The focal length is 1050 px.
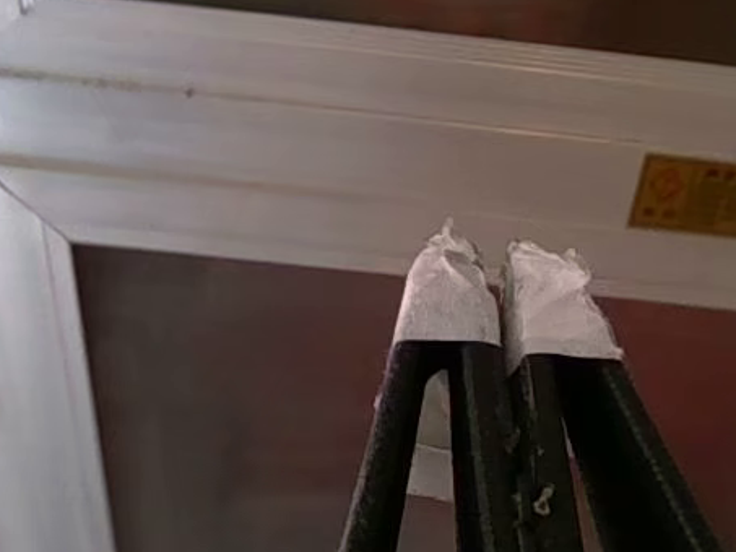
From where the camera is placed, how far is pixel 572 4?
14.71 inches

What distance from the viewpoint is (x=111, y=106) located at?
411 millimetres

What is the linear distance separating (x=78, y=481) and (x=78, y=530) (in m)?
0.039

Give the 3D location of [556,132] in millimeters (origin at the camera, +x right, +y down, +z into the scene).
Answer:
(71, -54, 398)

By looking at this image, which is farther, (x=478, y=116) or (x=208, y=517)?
(x=208, y=517)

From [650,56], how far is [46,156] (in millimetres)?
237

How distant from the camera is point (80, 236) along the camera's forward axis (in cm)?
44.6

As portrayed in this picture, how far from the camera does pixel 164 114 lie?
0.410 meters

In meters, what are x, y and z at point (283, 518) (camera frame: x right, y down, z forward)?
(-0.044, 0.127, 0.545)

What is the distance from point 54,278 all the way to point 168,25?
0.436ft

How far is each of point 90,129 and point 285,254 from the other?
0.092 m

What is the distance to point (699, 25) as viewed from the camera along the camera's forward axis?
373 mm

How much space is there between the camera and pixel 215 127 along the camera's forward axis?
41.0 centimetres

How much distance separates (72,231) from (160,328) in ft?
0.195

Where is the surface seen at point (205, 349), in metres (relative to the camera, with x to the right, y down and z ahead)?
(-0.073, 0.034, 0.478)

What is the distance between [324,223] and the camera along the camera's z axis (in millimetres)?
430

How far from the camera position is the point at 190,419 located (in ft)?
1.663

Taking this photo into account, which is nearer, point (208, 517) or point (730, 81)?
point (730, 81)

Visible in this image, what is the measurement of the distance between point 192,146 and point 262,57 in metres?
0.048

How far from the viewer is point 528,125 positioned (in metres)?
0.397
